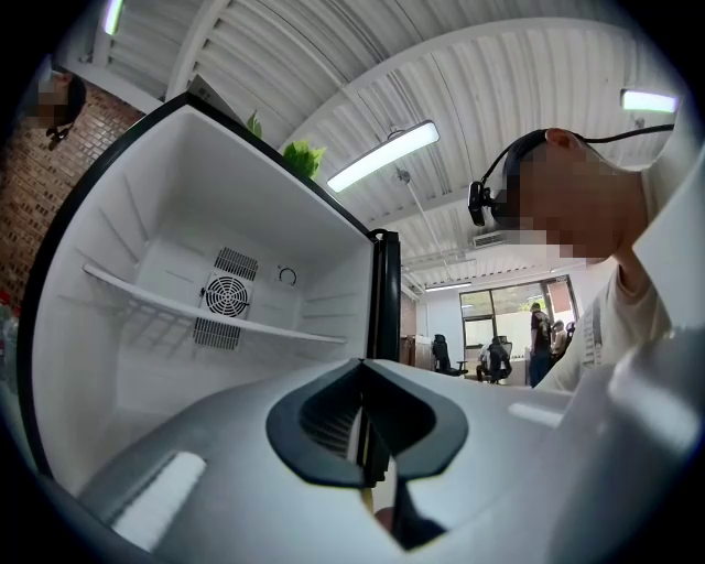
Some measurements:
the surface at 316,259 z distance from camera = 0.38 metres
distance from camera to the surface at 383,281 = 0.29 metres
distance from camera to the surface at 446,307 = 4.18 metres
the surface at 451,334 depth estimate = 3.91 metres
farther item, the surface at 388,176 vs the surface at 323,204 = the surface at 388,176
